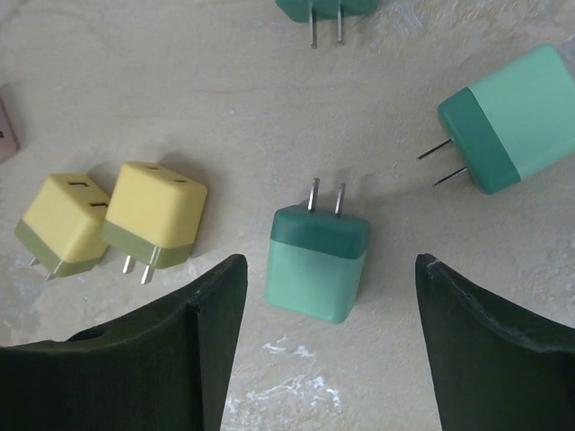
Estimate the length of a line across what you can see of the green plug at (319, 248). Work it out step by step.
Real size ≈ 4.3 cm
Endpoints: (270, 237), (365, 259)
Apparent size = √((365 − 270)² + (259 − 237)²) = 98 px
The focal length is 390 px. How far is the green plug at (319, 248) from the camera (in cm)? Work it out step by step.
Distance from the camera = focal length × real size ÷ apparent size = 390 × 4.3 ÷ 98 = 17.1 cm
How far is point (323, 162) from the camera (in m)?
0.19
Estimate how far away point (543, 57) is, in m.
0.14
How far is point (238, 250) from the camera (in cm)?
21.0
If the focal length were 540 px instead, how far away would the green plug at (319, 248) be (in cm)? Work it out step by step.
Distance from the camera = focal length × real size ÷ apparent size = 540 × 4.3 ÷ 98 = 23.7 cm
